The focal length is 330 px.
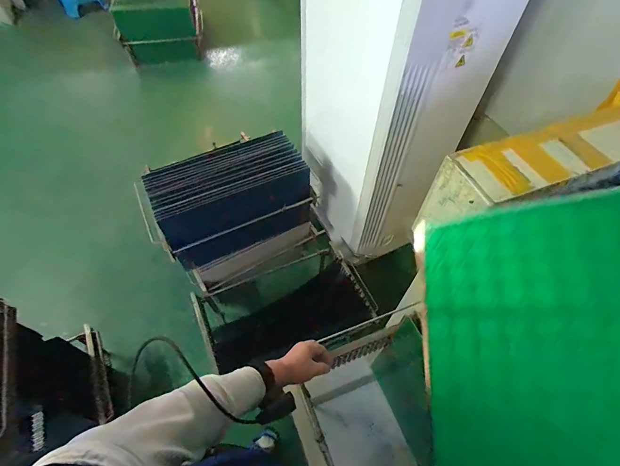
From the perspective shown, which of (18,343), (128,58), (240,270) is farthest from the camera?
(128,58)

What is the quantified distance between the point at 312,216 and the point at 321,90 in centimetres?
54.3

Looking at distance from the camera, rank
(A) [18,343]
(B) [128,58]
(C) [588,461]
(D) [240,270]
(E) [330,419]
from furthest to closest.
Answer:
1. (B) [128,58]
2. (D) [240,270]
3. (A) [18,343]
4. (E) [330,419]
5. (C) [588,461]

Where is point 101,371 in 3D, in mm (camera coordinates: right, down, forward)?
(-808, 538, 1294)

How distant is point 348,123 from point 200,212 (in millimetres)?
747

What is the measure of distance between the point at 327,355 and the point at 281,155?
2.712 feet

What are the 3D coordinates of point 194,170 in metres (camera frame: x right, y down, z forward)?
(-0.437, -0.238, 1.262)

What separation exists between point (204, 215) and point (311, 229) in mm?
525

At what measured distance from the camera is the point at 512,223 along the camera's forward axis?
17.79 inches

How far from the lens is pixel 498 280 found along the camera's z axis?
1.476 ft

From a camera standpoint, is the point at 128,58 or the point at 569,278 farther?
the point at 128,58

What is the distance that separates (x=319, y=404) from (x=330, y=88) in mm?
1147

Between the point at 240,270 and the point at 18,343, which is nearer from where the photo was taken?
the point at 18,343

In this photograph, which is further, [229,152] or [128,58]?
[128,58]

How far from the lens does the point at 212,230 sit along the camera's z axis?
1352 millimetres

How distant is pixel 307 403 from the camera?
2.361ft

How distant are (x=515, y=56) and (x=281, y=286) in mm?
1245

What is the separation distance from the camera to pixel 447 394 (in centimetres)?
46.9

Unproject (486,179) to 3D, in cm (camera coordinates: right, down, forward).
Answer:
(34.1, -10.3, 64.6)

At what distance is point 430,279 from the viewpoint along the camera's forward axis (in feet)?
1.724

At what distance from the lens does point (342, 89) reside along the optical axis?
4.492ft

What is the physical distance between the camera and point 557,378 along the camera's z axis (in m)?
0.392

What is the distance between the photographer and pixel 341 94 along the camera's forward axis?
1385mm
